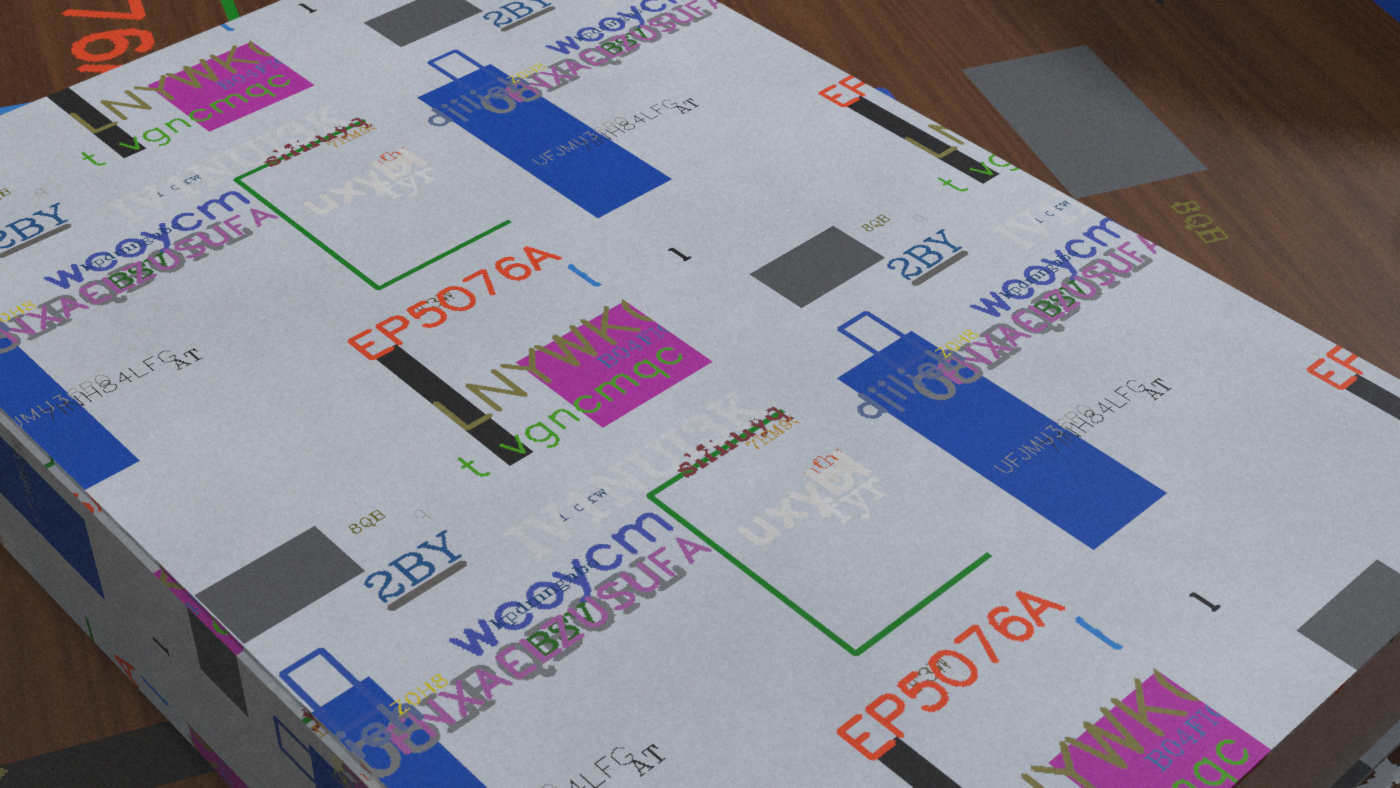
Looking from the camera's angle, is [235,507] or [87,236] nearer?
[235,507]

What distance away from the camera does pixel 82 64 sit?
1.235ft

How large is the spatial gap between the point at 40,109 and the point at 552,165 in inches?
3.12

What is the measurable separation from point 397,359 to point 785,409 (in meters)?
0.051

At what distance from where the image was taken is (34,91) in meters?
0.369

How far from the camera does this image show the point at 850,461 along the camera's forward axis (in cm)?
25.0

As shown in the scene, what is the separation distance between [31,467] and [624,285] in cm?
8.1

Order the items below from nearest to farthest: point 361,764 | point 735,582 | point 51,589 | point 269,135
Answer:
point 361,764, point 735,582, point 51,589, point 269,135

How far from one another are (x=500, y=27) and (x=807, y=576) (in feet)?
0.423

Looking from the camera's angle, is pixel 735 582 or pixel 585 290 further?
pixel 585 290

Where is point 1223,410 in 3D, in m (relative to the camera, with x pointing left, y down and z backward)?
(-0.067, 0.002, -0.259)

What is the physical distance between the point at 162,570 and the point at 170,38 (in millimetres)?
176

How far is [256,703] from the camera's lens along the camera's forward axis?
9.01 inches

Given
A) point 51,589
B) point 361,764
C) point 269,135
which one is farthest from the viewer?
point 269,135

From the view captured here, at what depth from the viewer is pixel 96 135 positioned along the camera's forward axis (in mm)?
301

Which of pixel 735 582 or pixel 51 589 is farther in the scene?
pixel 51 589

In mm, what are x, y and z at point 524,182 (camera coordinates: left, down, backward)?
(26, -31, -294)

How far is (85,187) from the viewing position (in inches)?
11.46

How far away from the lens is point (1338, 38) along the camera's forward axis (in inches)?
15.37

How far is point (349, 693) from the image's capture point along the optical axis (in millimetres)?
221

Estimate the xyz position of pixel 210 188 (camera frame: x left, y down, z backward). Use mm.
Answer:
(71, -30, -291)

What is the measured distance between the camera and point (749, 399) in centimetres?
25.9

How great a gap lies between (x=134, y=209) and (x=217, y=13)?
114 millimetres
